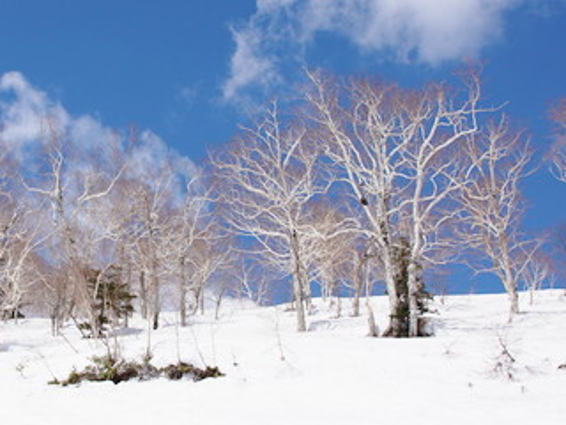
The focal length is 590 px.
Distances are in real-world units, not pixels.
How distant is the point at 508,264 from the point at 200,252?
18.9 meters

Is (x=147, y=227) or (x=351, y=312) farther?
(x=351, y=312)

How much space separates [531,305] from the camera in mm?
41288

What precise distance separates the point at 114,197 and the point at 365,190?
1413 cm

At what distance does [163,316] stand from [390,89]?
26855mm

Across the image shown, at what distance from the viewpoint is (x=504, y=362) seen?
12.5m

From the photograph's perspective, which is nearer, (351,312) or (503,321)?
(503,321)

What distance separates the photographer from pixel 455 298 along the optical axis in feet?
167

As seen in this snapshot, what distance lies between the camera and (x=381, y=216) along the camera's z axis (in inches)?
860

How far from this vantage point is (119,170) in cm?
2949

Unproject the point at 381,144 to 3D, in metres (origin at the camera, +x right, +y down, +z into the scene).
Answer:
(3.38, -2.47, 22.37)

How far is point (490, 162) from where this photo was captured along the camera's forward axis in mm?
27589

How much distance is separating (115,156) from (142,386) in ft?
67.6

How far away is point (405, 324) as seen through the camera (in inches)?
852

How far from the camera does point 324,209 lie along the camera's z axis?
120 ft

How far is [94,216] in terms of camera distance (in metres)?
29.2

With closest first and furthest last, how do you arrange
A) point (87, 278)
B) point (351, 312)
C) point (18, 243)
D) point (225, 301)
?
point (87, 278) < point (18, 243) < point (351, 312) < point (225, 301)

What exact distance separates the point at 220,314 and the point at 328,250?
67.5ft

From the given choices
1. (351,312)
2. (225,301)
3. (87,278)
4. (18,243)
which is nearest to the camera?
(87,278)

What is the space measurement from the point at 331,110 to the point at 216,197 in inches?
386

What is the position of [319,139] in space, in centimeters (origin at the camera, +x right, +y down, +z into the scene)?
(126, -282, 2329)

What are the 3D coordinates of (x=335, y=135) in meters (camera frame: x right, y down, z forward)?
(1.80, -2.86, 22.62)
